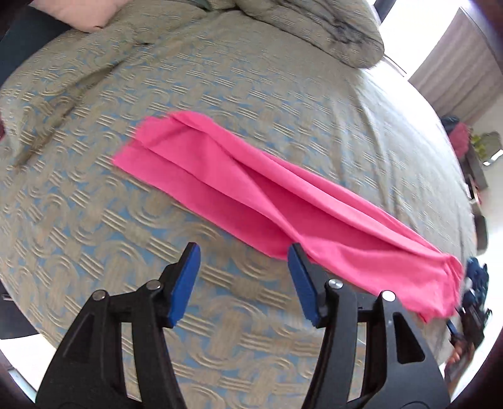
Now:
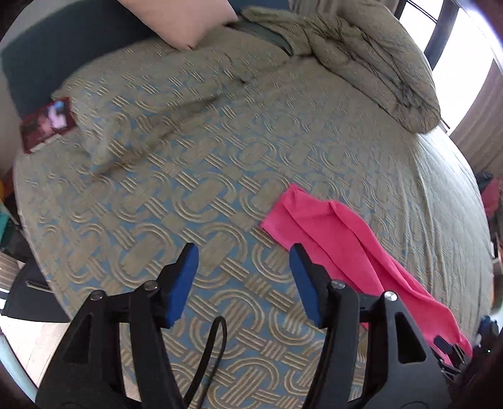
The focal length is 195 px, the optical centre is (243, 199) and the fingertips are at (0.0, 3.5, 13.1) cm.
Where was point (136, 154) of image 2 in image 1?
[42, 137]
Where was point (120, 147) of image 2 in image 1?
[29, 135]
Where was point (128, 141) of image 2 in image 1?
[33, 127]
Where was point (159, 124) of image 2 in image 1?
[60, 104]
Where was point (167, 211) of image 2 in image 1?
[62, 179]
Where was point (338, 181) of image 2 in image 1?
[241, 112]
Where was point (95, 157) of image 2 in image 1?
[15, 152]
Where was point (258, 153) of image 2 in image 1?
[148, 102]
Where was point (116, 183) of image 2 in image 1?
[31, 168]
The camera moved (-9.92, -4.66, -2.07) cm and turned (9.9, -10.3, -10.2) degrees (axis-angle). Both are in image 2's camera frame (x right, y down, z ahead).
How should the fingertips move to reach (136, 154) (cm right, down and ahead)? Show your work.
Match in image 1: (42, 137)
Lens distortion: too large to triangulate
Estimated depth ≈ 26.2 cm
Right of the camera ≈ -16.5 cm
Down from the camera ≈ -7.0 cm
Offset = (right, down, depth) − fingertips = (-16.5, -7.0, 26.2) − (0.0, 3.5, 13.1) = (-16.5, -10.5, 13.1) cm
Between the fingers? no
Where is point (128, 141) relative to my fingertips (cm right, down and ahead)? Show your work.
Match in image 1: (33, 127)
Lens distortion: too large to triangulate
Estimated depth ≈ 24.6 cm
Right of the camera ≈ -17.3 cm
Down from the camera ≈ -8.8 cm
Offset = (right, down, depth) − fingertips = (-17.3, -8.8, 24.6) − (0.0, 3.5, 13.1) = (-17.3, -12.3, 11.5) cm
Between the fingers? no
